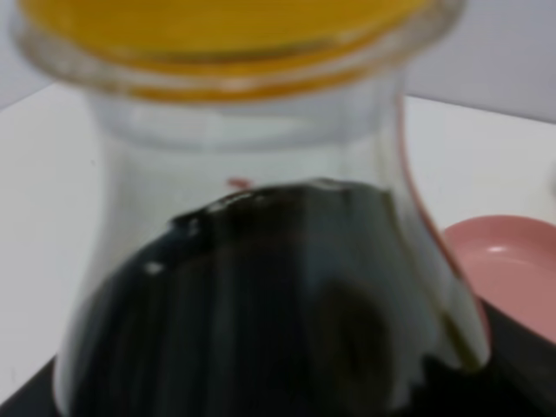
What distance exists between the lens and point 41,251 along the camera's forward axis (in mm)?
327

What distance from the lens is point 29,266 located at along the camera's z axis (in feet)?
1.030

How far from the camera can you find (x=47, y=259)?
12.54 inches

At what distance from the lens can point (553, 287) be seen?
0.253 meters

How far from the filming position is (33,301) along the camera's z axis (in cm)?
28.6

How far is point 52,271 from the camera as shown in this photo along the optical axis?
30.7 cm

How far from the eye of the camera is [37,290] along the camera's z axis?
0.960 feet
